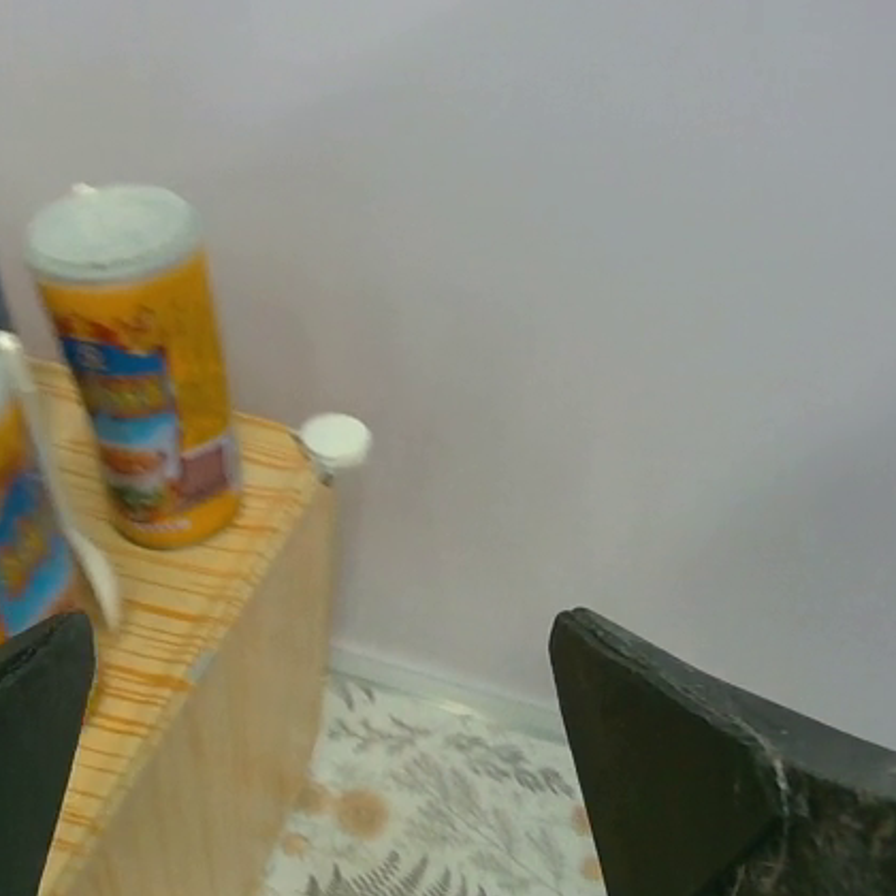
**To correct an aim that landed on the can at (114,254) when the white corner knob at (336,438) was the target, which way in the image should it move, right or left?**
right

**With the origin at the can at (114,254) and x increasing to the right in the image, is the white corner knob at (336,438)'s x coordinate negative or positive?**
positive

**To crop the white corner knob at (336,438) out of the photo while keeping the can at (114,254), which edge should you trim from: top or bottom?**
bottom

